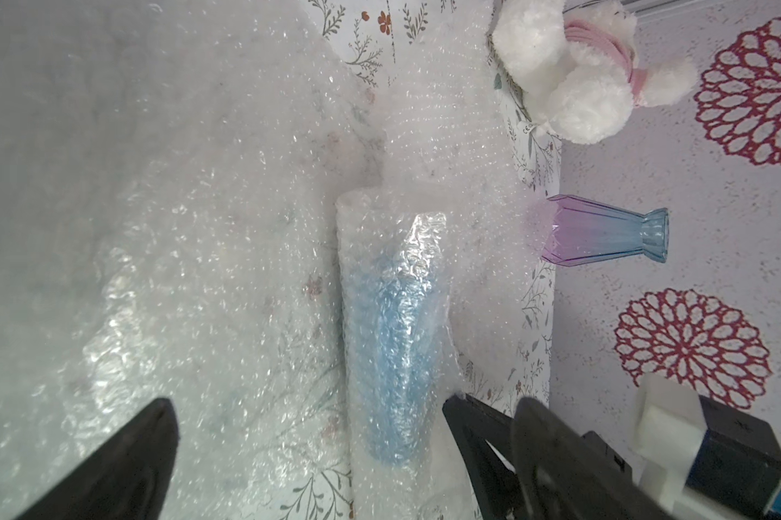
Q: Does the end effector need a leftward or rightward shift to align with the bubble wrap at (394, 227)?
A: Right, that's it.
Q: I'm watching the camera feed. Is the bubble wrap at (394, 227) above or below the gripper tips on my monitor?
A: In the picture, the bubble wrap at (394, 227) is above the gripper tips.
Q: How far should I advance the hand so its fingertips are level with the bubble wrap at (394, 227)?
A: Around 124 mm forward.
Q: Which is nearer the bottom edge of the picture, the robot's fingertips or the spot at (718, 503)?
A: The spot at (718, 503) is nearer the bottom of the picture than the robot's fingertips.
